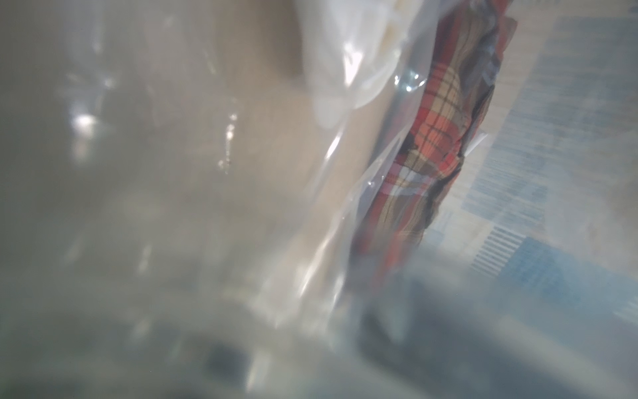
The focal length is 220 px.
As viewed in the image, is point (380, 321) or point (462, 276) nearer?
point (380, 321)

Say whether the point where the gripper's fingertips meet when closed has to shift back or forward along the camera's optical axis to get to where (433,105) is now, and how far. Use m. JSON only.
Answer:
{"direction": "forward", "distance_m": 0.077}

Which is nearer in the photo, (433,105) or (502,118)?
(433,105)

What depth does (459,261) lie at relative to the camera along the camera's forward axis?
0.644 metres

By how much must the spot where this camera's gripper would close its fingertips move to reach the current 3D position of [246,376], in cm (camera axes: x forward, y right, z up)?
(1.7, -3.3, -3.5)

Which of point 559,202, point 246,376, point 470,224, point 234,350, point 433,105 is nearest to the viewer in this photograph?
point 234,350

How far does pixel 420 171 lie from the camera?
19.7 centimetres

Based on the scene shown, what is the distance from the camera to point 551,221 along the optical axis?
508 millimetres

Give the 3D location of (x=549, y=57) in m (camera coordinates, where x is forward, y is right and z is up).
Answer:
(0.453, 0.484, 0.263)

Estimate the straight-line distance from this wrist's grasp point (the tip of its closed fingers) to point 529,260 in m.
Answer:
0.714

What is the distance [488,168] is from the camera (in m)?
0.550

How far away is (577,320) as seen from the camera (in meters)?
0.531

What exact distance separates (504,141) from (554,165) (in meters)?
0.103

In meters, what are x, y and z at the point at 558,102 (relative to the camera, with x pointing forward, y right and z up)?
(0.456, 0.505, 0.178)

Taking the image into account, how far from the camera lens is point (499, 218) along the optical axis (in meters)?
0.563

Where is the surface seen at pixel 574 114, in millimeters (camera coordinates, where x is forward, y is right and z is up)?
(447, 527, 150)

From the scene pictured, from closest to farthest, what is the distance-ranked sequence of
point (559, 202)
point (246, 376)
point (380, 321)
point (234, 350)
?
point (234, 350) → point (246, 376) → point (380, 321) → point (559, 202)

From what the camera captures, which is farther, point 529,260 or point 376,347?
point 529,260

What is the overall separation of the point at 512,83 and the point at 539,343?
0.613 meters

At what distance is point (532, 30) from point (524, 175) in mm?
284

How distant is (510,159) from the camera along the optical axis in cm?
52.1

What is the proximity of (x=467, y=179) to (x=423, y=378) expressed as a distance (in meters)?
0.458

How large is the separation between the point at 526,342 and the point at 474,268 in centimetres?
20.5

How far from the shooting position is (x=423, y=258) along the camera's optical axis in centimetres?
70.1

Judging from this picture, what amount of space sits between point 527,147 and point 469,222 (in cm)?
20.7

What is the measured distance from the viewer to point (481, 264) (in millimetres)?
614

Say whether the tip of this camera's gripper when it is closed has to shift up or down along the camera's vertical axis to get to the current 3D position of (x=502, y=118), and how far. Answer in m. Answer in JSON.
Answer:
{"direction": "up", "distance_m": 0.216}
